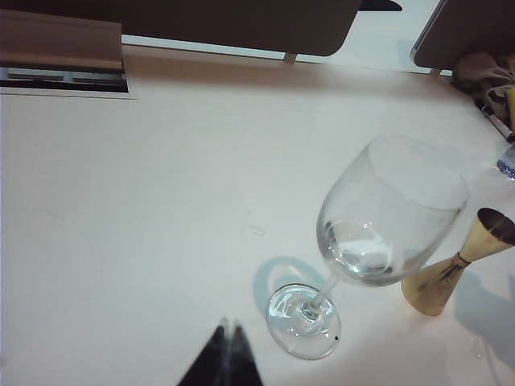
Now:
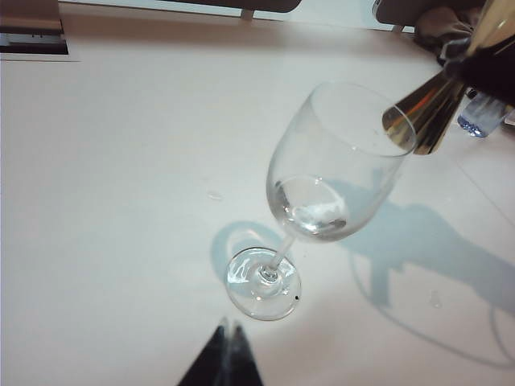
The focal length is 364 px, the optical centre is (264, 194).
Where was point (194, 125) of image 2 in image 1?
[239, 161]
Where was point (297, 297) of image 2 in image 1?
[336, 338]
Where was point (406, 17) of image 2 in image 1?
[445, 62]
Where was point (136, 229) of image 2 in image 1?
[184, 259]
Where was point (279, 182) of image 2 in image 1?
[329, 224]
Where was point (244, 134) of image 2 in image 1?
[285, 171]
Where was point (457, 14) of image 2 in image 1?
[496, 59]
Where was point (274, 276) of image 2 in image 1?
[315, 314]
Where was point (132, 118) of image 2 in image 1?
[183, 153]
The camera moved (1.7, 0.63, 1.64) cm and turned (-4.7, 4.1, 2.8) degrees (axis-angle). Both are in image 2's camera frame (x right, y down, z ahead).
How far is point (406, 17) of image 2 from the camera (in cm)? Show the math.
In image 1: (445, 62)
Lens distortion: small
Corrected for the turn = (445, 62) rotated by (4.7, -4.1, -2.8) degrees = (412, 24)
Disparity in y = 24 - 17 = 7 px, too small to triangulate
Depth by eye ≈ 84.3 cm
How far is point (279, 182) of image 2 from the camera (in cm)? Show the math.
In image 1: (329, 224)
Lens distortion: small
Corrected for the turn = (329, 224) rotated by (4.7, -4.1, -2.8) degrees = (303, 191)
Disparity in x = 303 - 279 = 24 px
Pixels from centre = 303 - 264 = 39 px
Depth = (focal length × move right - pixels from centre × move ahead) / disparity = (364 × 1.7 - 39 × 1.64) / 24 = (618.8 - 63.96) / 24 = 554.84 / 24 = 23.1 cm
